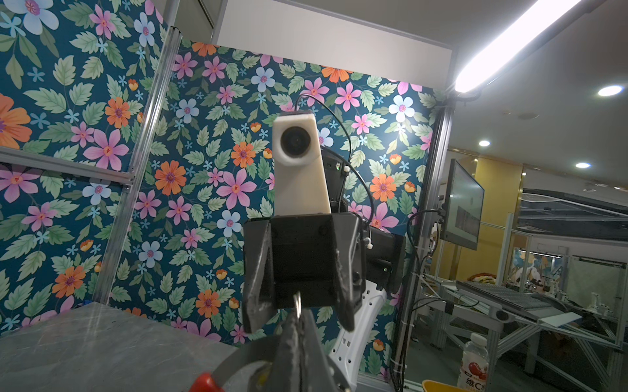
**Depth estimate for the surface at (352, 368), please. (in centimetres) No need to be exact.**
roughly 42 centimetres

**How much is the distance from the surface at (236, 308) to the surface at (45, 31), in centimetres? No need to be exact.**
roughly 82 centimetres

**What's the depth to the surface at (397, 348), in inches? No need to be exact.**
roughly 27 inches

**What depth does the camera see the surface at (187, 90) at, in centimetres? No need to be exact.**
roughly 82 centimetres

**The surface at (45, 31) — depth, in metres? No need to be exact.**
roughly 0.48 metres

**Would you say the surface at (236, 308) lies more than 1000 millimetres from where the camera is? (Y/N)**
N

